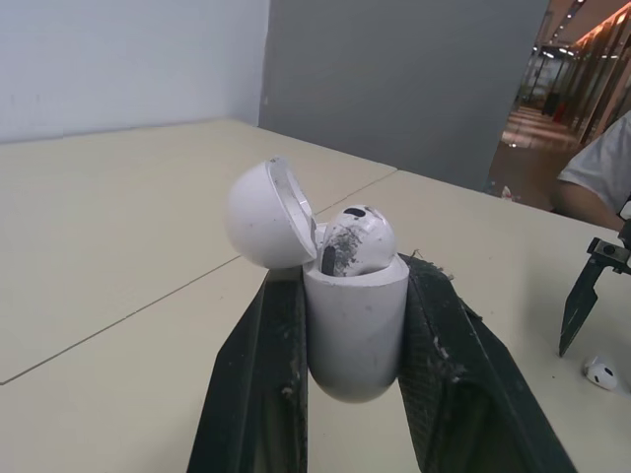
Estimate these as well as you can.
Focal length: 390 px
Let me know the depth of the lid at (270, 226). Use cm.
It's roughly 7.0 cm from the lens.

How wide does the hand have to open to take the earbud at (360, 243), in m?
Approximately 0.014 m.

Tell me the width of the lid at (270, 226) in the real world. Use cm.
1.6 cm

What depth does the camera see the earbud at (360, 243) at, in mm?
Its depth is about 72 mm.

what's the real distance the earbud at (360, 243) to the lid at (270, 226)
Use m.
Around 0.017 m.

